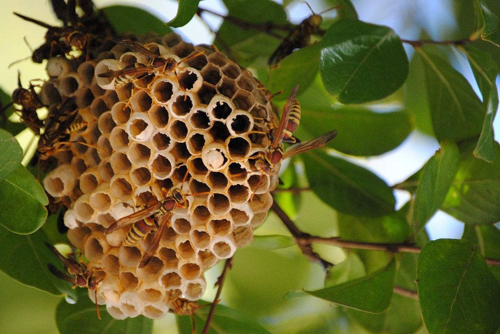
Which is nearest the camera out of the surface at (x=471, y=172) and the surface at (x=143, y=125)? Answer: Checking the surface at (x=471, y=172) against the surface at (x=143, y=125), the one with less depth is the surface at (x=143, y=125).
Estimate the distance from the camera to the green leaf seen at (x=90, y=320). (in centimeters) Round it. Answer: Looking through the camera, the green leaf seen at (x=90, y=320) is about 21cm away.
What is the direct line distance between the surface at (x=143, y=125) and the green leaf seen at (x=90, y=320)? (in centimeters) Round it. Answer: The estimated distance from the green leaf seen at (x=90, y=320) to the surface at (x=143, y=125) is 6cm.
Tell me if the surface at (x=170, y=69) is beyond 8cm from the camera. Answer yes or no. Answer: Yes
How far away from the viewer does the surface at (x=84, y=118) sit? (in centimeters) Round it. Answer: The surface at (x=84, y=118) is at a depth of 20cm.
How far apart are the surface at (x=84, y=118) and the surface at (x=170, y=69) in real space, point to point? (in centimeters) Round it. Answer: As the crow flies, the surface at (x=84, y=118) to the surface at (x=170, y=69) is 3cm.
